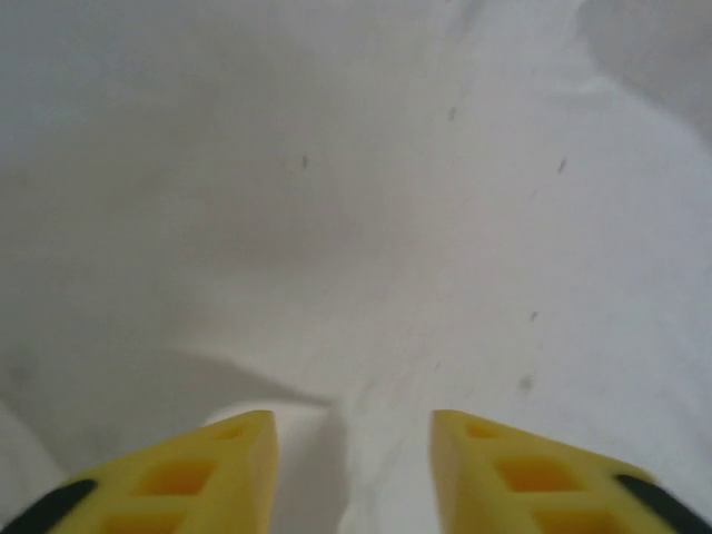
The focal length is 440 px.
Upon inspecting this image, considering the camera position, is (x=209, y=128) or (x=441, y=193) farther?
(x=441, y=193)

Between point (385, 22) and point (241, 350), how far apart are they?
10.6 cm

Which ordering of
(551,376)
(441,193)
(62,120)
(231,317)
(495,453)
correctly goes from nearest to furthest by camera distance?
(495,453) → (62,120) → (231,317) → (441,193) → (551,376)

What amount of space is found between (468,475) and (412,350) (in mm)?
81

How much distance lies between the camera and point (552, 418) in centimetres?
18.7

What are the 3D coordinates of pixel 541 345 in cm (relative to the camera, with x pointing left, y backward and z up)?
(-7.9, -17.8, -3.2)

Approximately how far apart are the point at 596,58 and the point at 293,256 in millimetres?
152

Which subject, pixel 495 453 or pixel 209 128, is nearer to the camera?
pixel 495 453

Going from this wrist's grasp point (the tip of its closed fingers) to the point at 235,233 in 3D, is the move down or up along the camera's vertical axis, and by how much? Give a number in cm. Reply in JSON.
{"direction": "up", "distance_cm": 4.5}

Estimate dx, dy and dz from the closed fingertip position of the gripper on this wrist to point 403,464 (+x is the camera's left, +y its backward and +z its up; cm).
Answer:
(-1.8, -5.8, -3.3)

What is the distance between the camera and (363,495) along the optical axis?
145 millimetres

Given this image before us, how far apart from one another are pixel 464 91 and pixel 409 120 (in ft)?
0.08

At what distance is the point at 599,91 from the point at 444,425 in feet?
0.54

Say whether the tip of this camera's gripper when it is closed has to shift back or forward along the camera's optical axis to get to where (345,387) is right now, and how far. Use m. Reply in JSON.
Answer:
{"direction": "forward", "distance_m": 0.044}

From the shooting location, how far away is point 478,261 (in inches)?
6.20

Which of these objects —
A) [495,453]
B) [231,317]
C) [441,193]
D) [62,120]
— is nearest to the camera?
[495,453]

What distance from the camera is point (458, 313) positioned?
0.511ft

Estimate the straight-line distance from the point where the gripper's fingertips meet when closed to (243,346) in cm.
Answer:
4.3

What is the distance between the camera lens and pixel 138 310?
108 millimetres

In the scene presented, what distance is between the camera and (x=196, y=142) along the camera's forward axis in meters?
0.11

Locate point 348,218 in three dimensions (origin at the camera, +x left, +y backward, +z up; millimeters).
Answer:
(0, -132, 15)

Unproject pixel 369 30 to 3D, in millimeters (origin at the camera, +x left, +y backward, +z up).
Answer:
(-6, -129, 71)

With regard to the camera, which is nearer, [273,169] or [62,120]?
[62,120]

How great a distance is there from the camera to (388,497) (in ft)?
0.49

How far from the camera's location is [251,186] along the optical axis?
118 mm

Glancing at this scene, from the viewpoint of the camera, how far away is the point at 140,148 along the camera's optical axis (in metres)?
0.10

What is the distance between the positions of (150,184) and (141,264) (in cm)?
2.0
